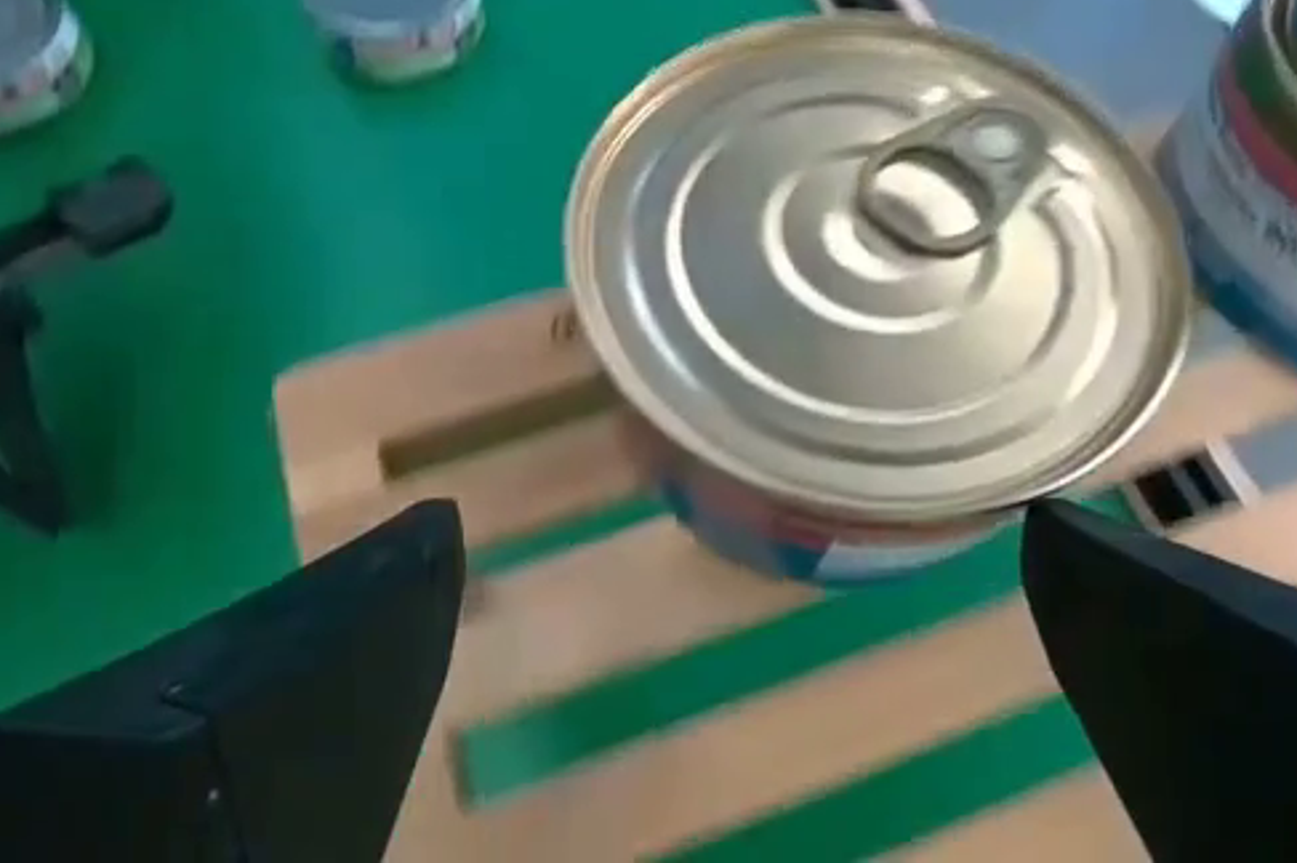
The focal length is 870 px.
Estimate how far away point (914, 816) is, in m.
0.279
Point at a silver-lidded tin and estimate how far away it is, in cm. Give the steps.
Location: (885, 251)
Opposite edges: (747, 27), (1011, 524)
Size in the image = √((1011 − 747)² + (524 − 27)²) = 563 px
Real size ≈ 8.7 cm
Depth = focal length × real size / size in the image = 870 × 8.7 / 563 = 13.4 cm
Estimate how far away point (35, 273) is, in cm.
28.4
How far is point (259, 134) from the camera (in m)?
0.408
